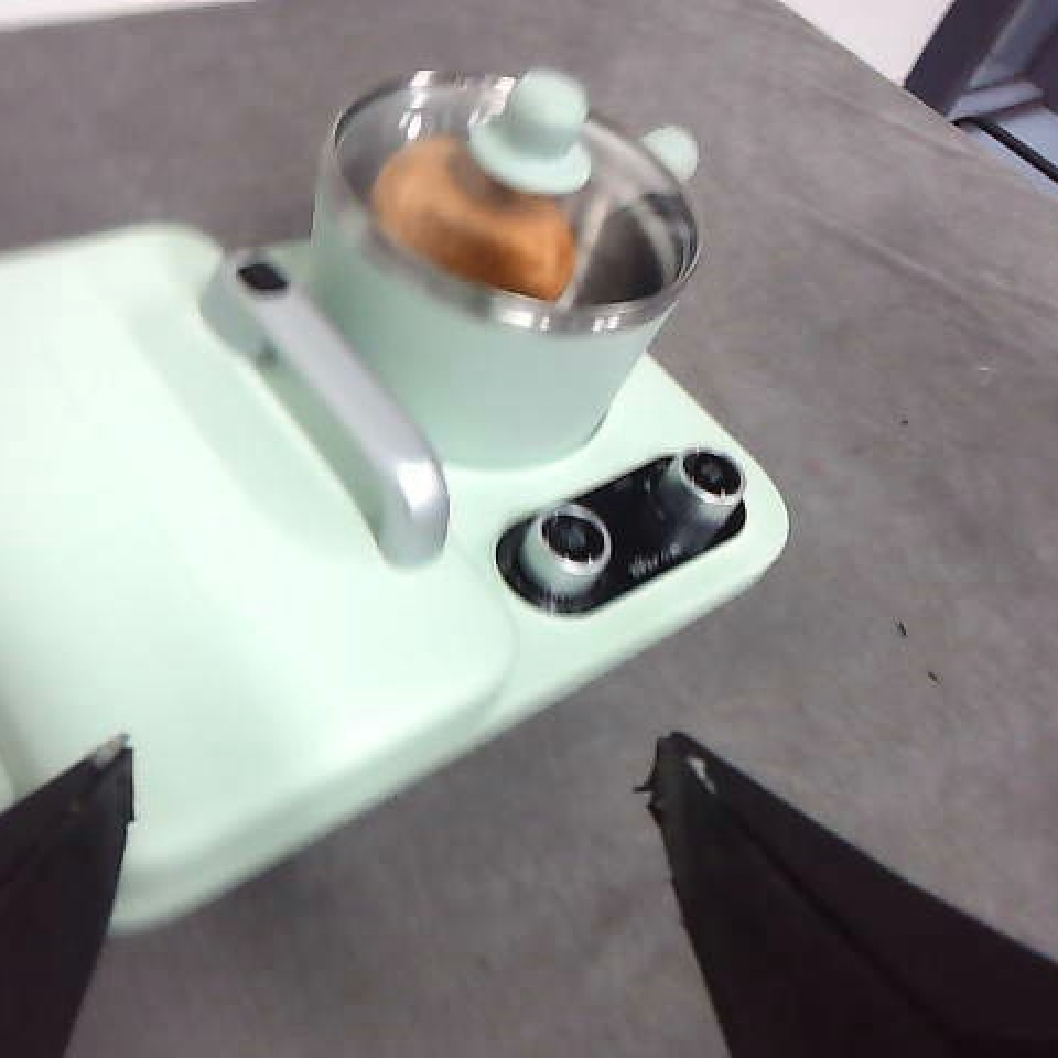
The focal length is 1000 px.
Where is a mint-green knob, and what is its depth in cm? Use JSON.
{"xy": [527, 148], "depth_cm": 37.9}
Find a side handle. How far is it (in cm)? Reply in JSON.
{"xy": [258, 309], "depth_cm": 36.4}
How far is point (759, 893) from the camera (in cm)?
9.2
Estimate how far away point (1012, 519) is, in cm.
58.0
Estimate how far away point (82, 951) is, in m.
0.107
